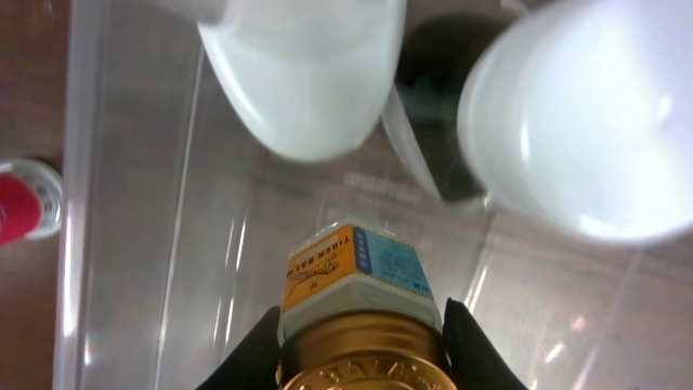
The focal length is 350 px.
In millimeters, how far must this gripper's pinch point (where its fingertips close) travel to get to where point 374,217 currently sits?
72

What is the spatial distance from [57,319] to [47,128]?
0.093 m

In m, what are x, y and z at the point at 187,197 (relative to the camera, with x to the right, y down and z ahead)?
(-0.070, 0.002, 0.158)

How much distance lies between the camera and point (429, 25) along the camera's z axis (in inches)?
5.59

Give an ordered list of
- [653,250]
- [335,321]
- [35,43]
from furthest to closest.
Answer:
[653,250]
[35,43]
[335,321]

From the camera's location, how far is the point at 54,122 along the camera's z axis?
0.489ft

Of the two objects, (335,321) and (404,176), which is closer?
(335,321)

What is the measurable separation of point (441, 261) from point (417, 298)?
3.52 inches

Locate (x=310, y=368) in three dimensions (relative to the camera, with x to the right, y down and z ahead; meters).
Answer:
(-0.006, 0.034, 0.068)

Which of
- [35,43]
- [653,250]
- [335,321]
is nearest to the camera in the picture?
[335,321]

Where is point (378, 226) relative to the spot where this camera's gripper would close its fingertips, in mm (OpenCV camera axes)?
(16, -20, 68)

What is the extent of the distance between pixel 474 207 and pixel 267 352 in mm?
122

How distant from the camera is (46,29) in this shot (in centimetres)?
14.1

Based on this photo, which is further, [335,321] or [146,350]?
[146,350]

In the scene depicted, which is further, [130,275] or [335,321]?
[130,275]

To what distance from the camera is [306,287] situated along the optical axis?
8.9 cm

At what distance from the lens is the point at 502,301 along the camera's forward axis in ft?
0.568

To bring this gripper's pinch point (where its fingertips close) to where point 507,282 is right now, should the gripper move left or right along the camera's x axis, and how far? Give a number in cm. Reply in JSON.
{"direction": "right", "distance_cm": 8.0}

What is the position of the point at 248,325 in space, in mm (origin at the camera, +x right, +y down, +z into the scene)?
(-47, 65, 173)

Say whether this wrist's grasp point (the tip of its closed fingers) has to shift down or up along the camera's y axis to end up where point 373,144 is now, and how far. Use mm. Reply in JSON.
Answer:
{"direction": "up", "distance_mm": 56}

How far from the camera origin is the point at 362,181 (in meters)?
0.157

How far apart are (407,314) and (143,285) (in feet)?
0.471

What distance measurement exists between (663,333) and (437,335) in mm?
183

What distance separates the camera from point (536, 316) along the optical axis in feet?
0.576

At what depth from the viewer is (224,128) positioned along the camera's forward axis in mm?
151

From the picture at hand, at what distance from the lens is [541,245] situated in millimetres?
167

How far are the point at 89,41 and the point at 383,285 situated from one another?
0.153 meters
